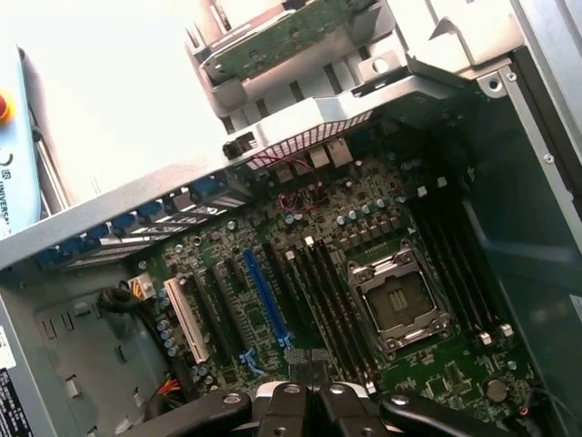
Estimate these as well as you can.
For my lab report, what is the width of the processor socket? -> 7.6 cm
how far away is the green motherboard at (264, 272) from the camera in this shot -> 35.7 cm
